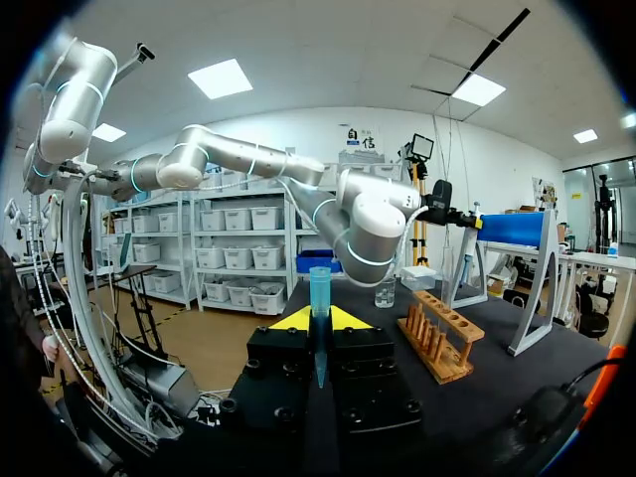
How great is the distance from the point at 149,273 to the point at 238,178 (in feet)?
6.80

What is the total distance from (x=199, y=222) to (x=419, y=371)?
9.048 ft

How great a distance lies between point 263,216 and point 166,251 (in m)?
1.96

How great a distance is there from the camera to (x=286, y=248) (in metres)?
2.07

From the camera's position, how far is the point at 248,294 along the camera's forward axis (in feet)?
6.73

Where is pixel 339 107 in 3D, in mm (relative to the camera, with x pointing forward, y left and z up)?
(2514, -237, 1709)

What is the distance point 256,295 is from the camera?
1.93 m

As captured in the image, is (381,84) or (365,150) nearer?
(381,84)

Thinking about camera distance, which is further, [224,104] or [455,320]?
[224,104]

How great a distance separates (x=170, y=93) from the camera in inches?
64.49

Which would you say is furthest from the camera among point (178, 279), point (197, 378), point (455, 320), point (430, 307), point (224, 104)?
point (178, 279)

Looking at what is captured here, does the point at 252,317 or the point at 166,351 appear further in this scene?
the point at 252,317

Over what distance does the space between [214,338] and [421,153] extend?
2.60 meters

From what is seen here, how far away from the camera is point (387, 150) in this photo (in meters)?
2.51

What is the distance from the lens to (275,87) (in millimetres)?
2027

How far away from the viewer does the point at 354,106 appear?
98.73 inches

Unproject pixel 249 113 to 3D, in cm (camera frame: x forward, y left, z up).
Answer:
(255.2, 104.1, 171.0)

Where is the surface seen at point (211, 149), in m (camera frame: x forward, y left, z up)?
(0.511, 0.320, 0.239)

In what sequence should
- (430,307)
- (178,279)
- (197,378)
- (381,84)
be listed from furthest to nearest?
(178,279) → (381,84) → (197,378) → (430,307)

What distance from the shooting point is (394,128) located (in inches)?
98.38

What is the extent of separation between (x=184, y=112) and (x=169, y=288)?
8.182ft

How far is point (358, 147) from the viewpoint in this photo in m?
2.52

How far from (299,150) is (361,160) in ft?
2.61
